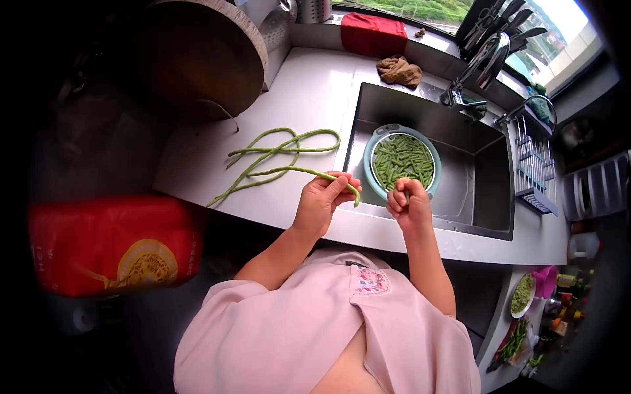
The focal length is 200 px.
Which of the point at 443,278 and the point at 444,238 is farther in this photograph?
the point at 444,238

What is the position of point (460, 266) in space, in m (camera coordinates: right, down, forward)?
(0.614, 0.346, 0.817)

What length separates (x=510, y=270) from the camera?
491mm

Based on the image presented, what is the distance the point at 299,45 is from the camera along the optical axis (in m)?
0.52

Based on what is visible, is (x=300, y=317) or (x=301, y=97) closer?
(x=300, y=317)

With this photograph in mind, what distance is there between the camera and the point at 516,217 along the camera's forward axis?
0.46 metres

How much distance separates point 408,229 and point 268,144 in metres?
0.37

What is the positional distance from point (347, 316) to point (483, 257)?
465 millimetres

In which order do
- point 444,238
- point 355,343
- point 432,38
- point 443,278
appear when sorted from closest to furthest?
point 355,343 < point 443,278 < point 444,238 < point 432,38

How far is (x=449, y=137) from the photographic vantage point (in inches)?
29.74

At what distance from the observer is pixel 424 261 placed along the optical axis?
0.32 meters

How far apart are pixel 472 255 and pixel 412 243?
0.27 metres

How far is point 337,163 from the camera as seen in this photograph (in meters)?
0.47

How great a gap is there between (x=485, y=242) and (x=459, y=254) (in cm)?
10.2

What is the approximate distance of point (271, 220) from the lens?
18.59 inches

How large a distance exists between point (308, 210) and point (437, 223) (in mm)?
321

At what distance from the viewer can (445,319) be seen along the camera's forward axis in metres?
0.21

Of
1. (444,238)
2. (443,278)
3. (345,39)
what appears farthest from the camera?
(345,39)

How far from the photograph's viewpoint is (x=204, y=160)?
1.497 ft

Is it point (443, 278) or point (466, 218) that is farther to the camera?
point (466, 218)

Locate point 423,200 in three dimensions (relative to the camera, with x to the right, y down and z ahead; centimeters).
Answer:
(15.2, 0.8, 32.6)

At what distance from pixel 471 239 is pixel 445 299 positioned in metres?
0.22

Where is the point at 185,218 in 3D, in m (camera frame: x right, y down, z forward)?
(-0.431, 0.066, 0.460)
